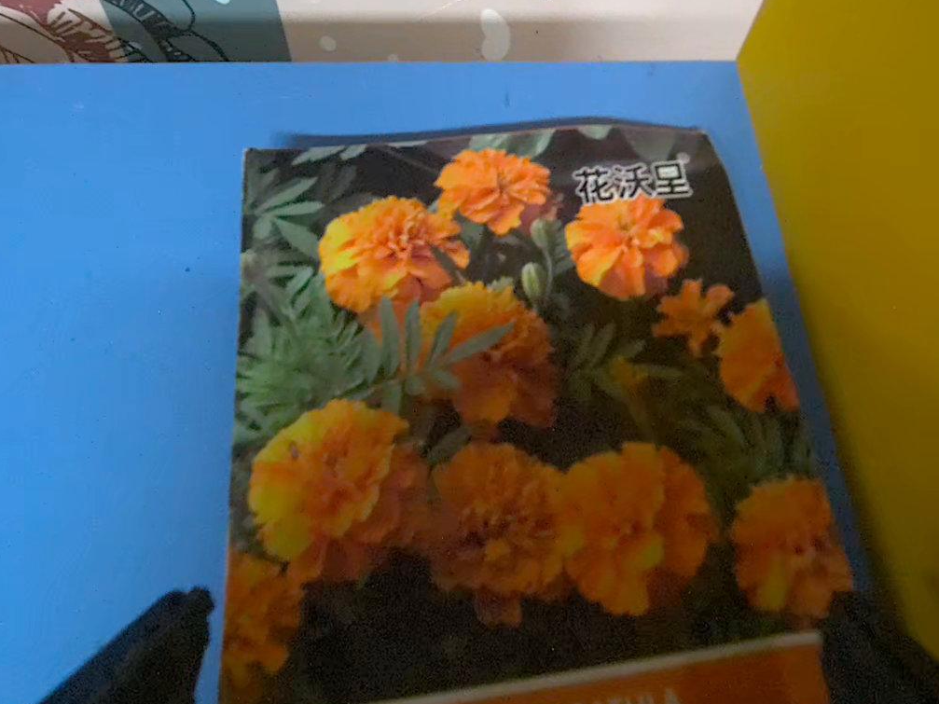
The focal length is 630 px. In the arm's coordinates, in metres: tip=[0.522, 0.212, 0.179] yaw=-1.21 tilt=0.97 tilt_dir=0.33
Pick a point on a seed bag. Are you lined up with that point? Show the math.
Seed bag: pixel (517, 428)
Where the gripper would land if lowered straight down: (504, 623)
Offset right in the image ≈ 0.002 m
Offset up in the image ≈ 0.031 m
Image right, in the arm's axes = (cos(yaw), sin(yaw)) = (cos(-1.21), sin(-1.21)) = (0.353, -0.936)
Image up, in the arm's axes = (-sin(yaw), cos(yaw)) = (0.936, 0.353)
Move = offset right · image right + offset up · image up = 0.002 · (0.353, -0.936) + 0.031 · (0.936, 0.353) = (0.030, 0.009) m
Goal = tip + move = (0.522, 0.212) + (0.030, 0.009) = (0.552, 0.221) m
Distance to move = √(0.030² + 0.009²) = 0.031 m
Lined up (within 0.02 m)? 0.031 ≥ 0.02, so no
